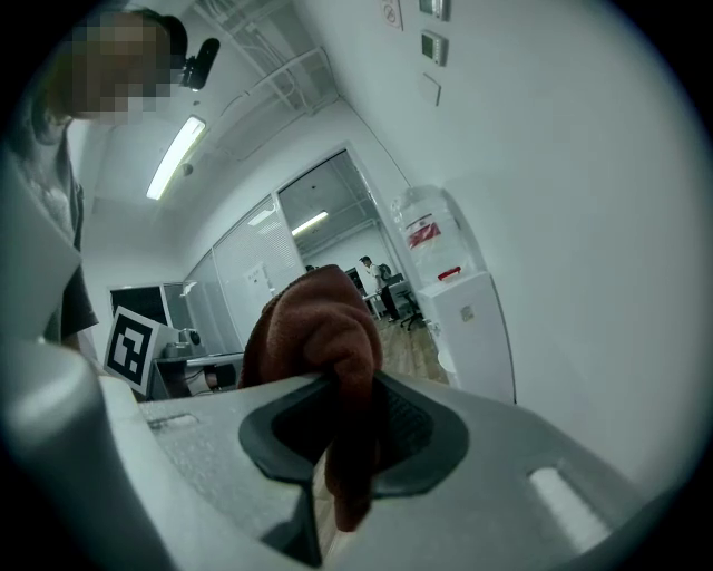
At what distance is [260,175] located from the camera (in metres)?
1.667

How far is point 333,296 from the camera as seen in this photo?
11.0 centimetres

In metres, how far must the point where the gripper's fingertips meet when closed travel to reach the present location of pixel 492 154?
0.561

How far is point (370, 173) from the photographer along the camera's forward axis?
1.359 meters

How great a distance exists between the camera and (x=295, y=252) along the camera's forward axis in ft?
5.329

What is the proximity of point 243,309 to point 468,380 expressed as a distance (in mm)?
2276

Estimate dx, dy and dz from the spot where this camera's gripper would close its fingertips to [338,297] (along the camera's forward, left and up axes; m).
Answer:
(0.005, 0.007, 0.044)

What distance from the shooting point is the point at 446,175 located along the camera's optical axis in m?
0.597

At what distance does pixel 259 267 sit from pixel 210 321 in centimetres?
143.3

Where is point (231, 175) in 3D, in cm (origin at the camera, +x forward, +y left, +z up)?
(179.3, 179.6, 151.7)

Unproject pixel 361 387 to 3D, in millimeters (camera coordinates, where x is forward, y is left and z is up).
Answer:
(86, -1, -58)

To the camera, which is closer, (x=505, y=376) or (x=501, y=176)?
(x=501, y=176)

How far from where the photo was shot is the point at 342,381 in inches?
3.34

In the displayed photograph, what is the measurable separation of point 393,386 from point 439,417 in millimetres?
30

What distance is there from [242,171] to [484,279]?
2790mm

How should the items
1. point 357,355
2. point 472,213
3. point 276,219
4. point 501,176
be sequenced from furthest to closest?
point 276,219 > point 472,213 > point 501,176 > point 357,355

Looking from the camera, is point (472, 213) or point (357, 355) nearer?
point (357, 355)

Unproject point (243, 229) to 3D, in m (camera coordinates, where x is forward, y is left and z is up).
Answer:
(1.772, 1.410, 0.665)

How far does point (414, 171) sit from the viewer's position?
89.3 cm

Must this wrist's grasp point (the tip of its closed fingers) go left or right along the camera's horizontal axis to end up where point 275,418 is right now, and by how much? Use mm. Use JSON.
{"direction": "left", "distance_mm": 24}

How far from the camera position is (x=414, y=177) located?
960mm

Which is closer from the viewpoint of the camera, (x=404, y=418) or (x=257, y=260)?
(x=404, y=418)

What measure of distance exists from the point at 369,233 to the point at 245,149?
10.923 ft

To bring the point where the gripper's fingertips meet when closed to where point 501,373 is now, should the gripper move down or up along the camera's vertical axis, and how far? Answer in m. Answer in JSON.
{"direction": "down", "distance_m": 0.369}

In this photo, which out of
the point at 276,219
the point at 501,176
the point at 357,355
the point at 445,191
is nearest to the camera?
the point at 357,355

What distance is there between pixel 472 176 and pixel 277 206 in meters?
1.807

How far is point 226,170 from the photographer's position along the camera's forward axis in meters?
1.813
